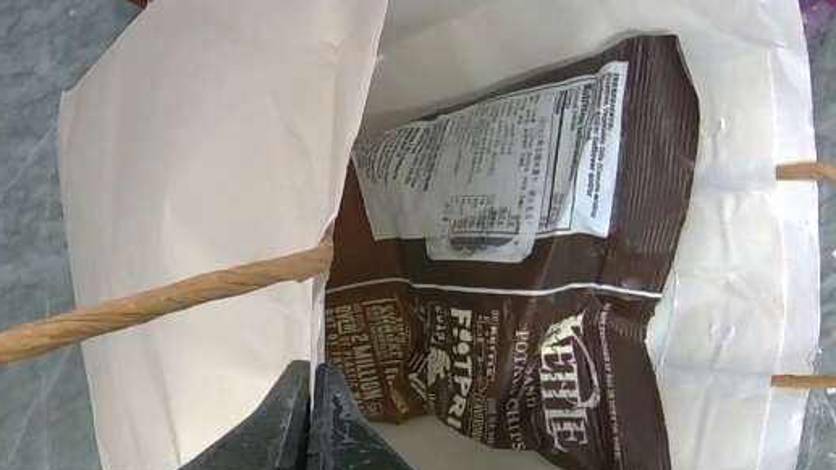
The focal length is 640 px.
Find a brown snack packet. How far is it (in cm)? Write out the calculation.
Location: (526, 209)
Endpoints: (495, 445), (522, 85)
Span in the image = √((522 - 495)² + (445 - 85)²) = 361 px
Physical span ≈ 14.2 cm
Depth = focal length × physical span / span in the image = 640 × 14.2 / 361 = 25.2 cm
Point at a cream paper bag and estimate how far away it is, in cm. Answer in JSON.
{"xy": [199, 151], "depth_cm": 19.0}
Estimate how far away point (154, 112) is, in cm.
21.4
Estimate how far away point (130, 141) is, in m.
0.232
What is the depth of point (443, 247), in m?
0.262
